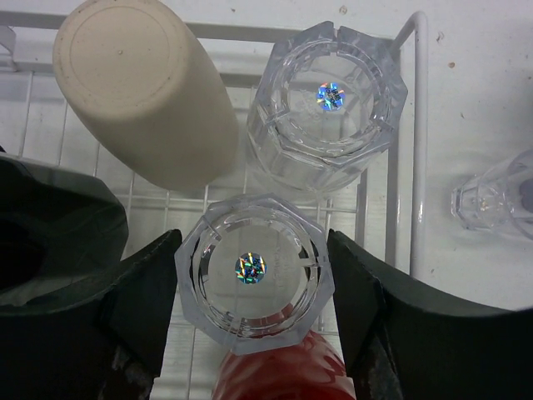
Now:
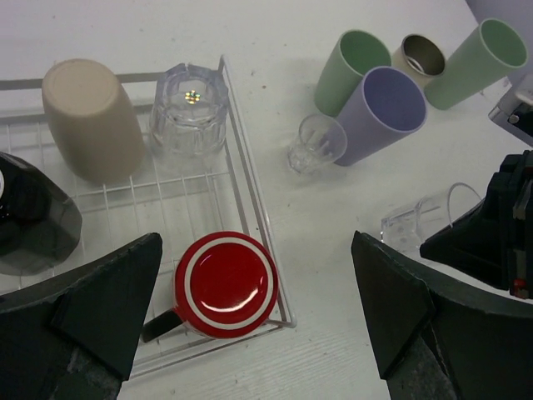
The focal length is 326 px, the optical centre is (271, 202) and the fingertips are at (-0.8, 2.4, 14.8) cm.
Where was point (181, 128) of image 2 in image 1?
[292, 157]
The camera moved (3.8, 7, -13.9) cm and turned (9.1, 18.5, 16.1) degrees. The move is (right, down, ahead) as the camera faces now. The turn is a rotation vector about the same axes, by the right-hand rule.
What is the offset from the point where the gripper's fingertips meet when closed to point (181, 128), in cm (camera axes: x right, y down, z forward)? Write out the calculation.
In image 1: (292, 157)
Lens distortion: small
With the camera's turn undone = (292, 157) rotated by (-9.1, -18.5, -16.1) degrees = (180, 219)
Parallax in y = 219 - 128 = 91 px
Pixels from centre = 219 - 202 = 17 px
Depth = (focal length * move down - pixels from centre * move ahead) / parallax = (326 * 7 - 17 * (-13.9)) / 91 = (2282 - (-236.3)) / 91 = 2518.3 / 91 = 27.7 cm
Right of the camera = (x - centre x) * depth / focal length = (181 - 271) * 27.7 / 326 = -7.6 cm
Down from the camera = (y - centre y) * depth / focal length = (128 - 202) * 27.7 / 326 = -6.3 cm
From the fingertips = (right, down, depth) - fingertips = (-7.6, -6.3, 27.7) - (-0.8, 2.4, 14.8) = (-6.8, -8.7, 12.9) cm
Between the fingers? no
